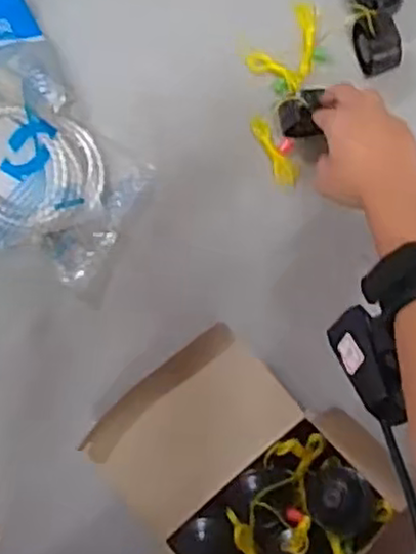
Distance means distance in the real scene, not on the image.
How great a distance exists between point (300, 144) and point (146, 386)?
0.26 m

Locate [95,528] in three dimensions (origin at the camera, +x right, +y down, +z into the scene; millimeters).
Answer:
(-97, 219, 615)

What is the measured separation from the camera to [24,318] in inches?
26.15

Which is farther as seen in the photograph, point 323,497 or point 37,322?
point 37,322

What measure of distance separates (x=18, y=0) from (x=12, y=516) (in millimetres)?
469

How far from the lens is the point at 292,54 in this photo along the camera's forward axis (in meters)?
0.66

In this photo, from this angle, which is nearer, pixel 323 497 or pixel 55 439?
pixel 323 497

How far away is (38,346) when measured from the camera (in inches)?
25.69

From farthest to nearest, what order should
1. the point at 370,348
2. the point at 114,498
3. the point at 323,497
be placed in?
the point at 114,498, the point at 323,497, the point at 370,348

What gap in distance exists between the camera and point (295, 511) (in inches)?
21.68

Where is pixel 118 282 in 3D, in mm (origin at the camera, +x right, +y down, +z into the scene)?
(-81, 5, 641)

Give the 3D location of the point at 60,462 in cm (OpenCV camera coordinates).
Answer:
(-13.0, 16.4, 62.6)

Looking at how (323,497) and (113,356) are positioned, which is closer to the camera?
(323,497)

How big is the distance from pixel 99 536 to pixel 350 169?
0.38 m

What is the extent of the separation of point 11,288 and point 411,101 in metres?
0.41

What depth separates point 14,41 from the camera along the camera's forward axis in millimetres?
634

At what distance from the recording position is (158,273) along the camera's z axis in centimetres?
63.9

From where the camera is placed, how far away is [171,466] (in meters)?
0.62

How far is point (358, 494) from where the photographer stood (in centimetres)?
52.9

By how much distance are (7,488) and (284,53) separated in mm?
474

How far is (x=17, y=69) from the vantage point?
630 mm

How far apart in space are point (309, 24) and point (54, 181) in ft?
0.90

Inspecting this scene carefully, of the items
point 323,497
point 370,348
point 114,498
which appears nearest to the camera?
point 370,348
